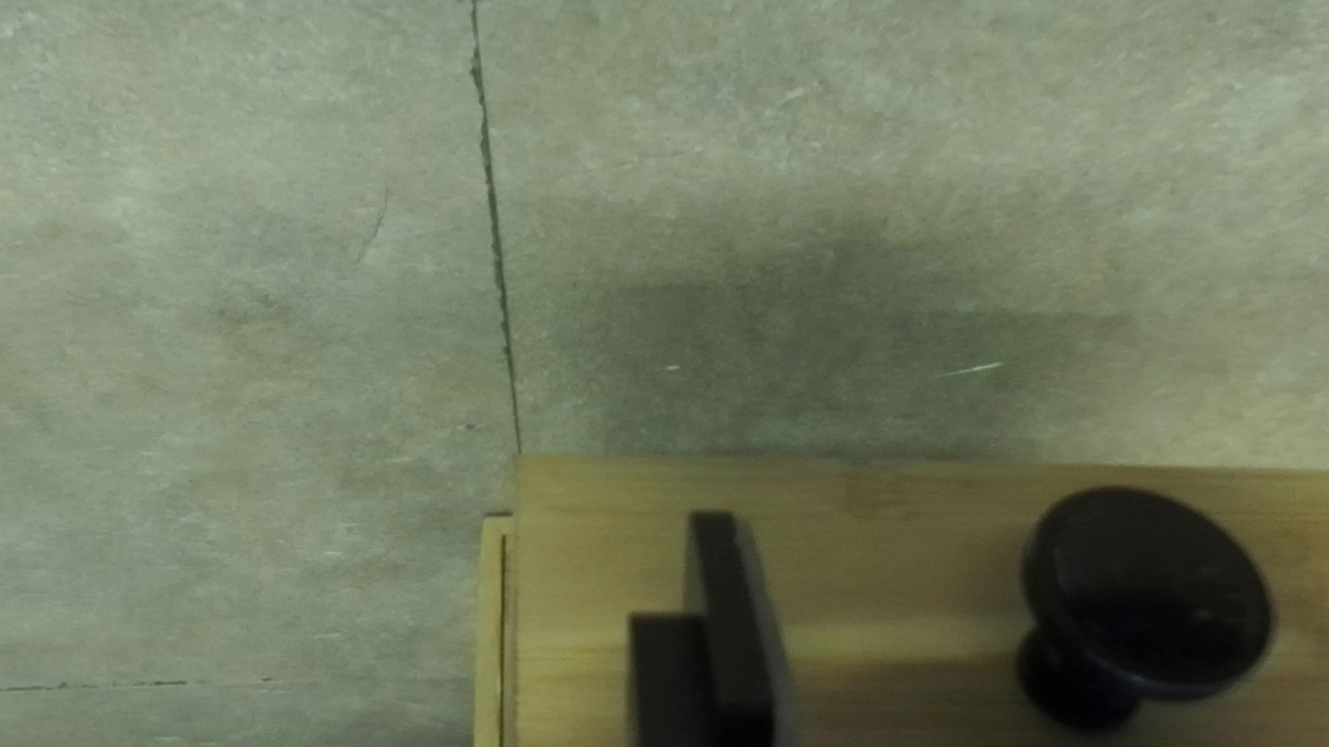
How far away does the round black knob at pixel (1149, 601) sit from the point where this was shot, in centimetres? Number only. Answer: 16.0
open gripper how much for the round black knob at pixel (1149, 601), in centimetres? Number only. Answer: 2.9
